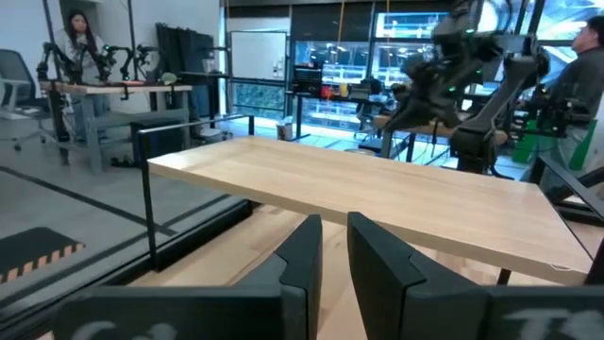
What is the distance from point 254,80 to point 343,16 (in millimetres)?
1543

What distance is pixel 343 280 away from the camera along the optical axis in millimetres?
406

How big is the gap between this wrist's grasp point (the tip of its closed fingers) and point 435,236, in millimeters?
148

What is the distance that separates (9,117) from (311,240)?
4.88 meters

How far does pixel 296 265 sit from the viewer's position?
0.219 feet

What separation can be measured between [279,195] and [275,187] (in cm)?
1.9

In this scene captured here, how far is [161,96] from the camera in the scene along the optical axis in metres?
3.72

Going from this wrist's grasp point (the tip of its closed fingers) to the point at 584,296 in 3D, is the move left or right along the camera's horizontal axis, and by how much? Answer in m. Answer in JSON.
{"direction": "right", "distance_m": 0.022}

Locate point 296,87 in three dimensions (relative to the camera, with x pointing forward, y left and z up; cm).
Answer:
(417.2, 11.0, 116.9)

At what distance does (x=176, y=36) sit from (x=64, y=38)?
115.3cm

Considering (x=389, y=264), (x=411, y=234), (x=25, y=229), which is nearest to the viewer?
(x=389, y=264)

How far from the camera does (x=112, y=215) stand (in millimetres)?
2134

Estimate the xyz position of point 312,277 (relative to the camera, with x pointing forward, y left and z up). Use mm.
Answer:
(65, -2, -22)

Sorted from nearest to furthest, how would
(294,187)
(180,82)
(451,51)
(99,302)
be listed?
1. (99,302)
2. (294,187)
3. (451,51)
4. (180,82)

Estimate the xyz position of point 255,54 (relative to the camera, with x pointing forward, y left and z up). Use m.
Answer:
(4.451, 0.724, 1.733)

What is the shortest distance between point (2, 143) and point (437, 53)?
4800 mm

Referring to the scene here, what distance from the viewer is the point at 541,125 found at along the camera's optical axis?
177.0 centimetres

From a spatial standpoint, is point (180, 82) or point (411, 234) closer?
point (411, 234)

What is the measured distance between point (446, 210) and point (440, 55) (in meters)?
0.37

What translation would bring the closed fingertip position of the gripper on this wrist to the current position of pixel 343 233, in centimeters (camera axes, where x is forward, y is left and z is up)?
(40.7, -5.4, -8.3)

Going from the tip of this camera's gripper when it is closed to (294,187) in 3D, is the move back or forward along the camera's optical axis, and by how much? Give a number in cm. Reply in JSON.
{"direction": "forward", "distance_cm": 18.5}

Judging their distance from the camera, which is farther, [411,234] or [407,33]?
[407,33]

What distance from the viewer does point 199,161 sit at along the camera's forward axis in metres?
0.35

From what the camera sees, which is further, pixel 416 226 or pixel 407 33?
pixel 407 33

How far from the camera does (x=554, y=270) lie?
19.8cm

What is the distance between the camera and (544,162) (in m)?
0.33

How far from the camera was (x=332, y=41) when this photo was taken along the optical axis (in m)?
3.98
